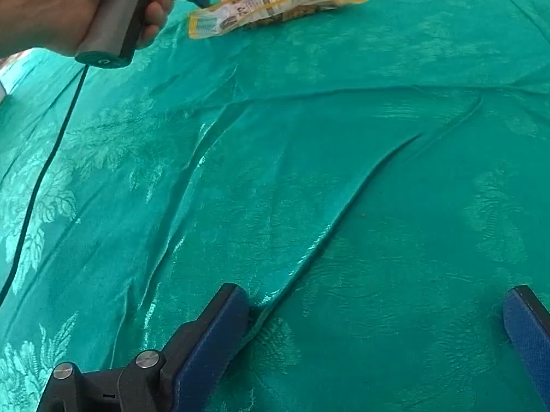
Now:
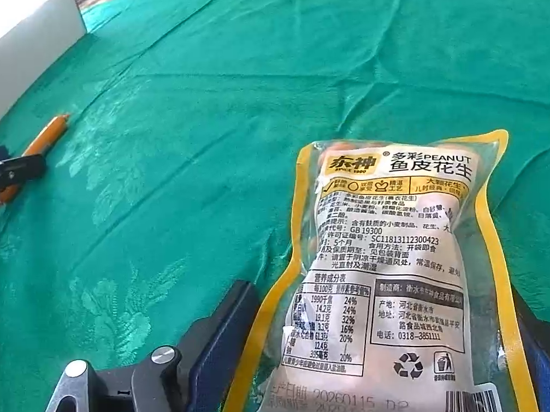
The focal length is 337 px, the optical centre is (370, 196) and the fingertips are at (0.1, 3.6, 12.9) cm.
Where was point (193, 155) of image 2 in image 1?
[76, 215]
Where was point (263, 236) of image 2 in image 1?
[124, 287]
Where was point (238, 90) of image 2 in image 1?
[112, 140]
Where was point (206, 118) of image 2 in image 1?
[87, 175]
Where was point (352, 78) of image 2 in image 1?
[207, 105]
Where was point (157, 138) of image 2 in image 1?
[52, 202]
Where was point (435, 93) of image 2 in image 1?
[286, 102]
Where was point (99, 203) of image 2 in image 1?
[15, 272]
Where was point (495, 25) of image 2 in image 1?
[374, 9]
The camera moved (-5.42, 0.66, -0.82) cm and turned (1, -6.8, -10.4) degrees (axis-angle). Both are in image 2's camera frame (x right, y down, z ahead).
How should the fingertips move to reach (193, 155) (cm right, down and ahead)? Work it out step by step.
Same point in image 1: (76, 215)
Lens distortion: too large to triangulate
Depth ~ 16.5 cm
Right of the camera ~ -9.7 cm
Down from the camera ~ -2.3 cm
From the fingertips = (right, down, depth) - fingertips = (-9.7, -2.3, 16.5) - (0.1, 3.6, 12.9) = (-9.8, -5.9, 3.6) cm
Would closing now pinch that exact spot? no
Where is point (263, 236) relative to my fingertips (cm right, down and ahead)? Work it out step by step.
Same point in image 1: (124, 287)
Lens distortion: too large to triangulate
Depth ~ 13.4 cm
Right of the camera = (x - centre x) * depth / focal length = (263 - 370) * 13.4 / 337 = -4.3 cm
Down from the camera = (y - centre y) * depth / focal length = (236 - 196) * 13.4 / 337 = 1.6 cm
From the fingertips = (right, down, depth) - fingertips = (-4.3, 1.6, 13.4) - (0.1, 3.6, 12.9) = (-4.4, -2.0, 0.5) cm
Would closing now pinch that exact spot? maybe
